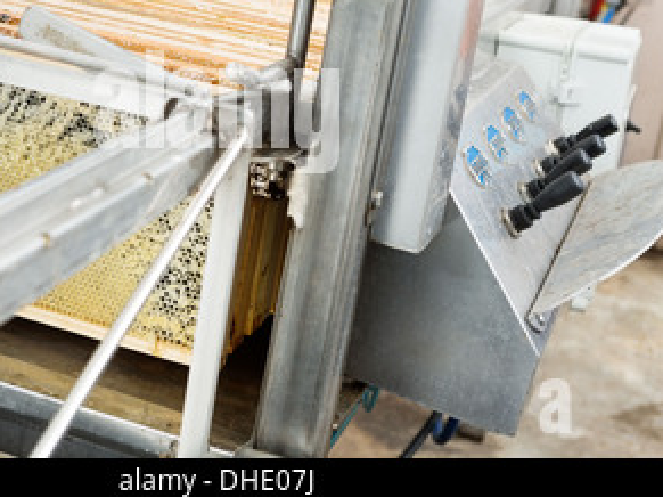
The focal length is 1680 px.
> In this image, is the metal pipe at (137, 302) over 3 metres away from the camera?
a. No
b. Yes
a. No
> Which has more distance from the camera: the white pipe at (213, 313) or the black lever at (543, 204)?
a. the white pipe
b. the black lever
b. the black lever
